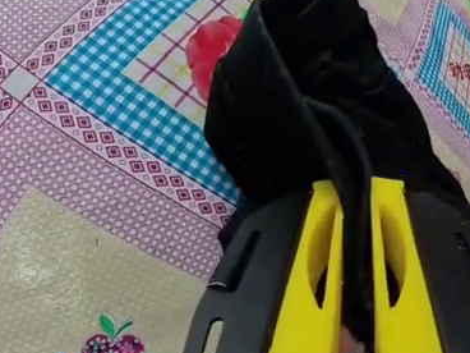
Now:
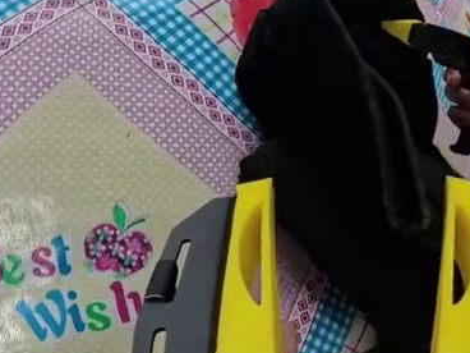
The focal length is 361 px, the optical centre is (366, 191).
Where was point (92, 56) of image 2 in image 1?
[43, 163]
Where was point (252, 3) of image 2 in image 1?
[211, 41]
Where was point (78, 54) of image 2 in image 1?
[28, 164]
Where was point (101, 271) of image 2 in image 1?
out of view
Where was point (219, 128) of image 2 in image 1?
[189, 208]
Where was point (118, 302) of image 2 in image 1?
out of view
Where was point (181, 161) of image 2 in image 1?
[156, 255]
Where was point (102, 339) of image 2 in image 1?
out of view
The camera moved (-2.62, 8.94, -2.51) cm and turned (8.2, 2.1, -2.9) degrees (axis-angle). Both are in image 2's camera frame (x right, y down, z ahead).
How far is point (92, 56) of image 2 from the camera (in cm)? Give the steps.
Match in image 1: (43, 163)
Lens distortion: too large to triangulate
Estimated depth: about 19.8 cm
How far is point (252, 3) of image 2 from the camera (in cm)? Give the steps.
Match in image 1: (211, 41)
Lens distortion: too large to triangulate
Estimated depth: about 32.0 cm
